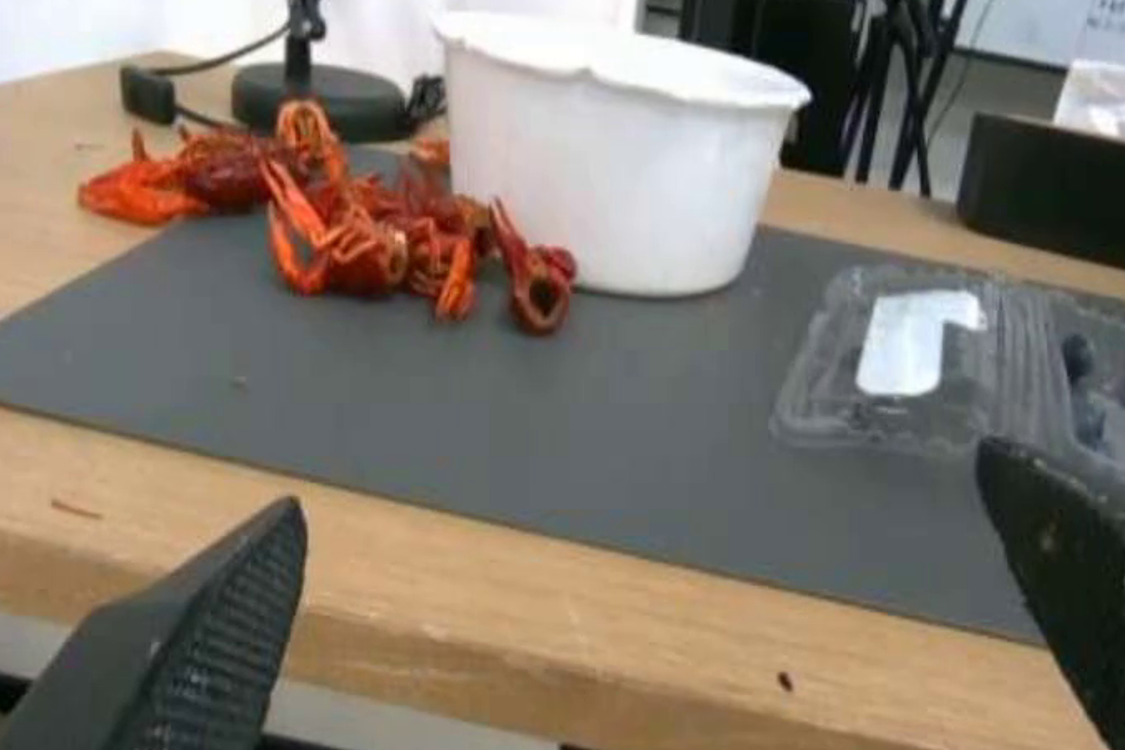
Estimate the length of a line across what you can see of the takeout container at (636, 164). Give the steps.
Physical size ≈ 18.0 cm
Opposite edges: (449, 126), (765, 191)
Apparent size = √((765 − 449)² + (191 − 126)²) = 323 px
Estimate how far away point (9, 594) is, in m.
0.243
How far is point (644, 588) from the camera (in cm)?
25.7
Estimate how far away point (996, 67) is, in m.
2.436
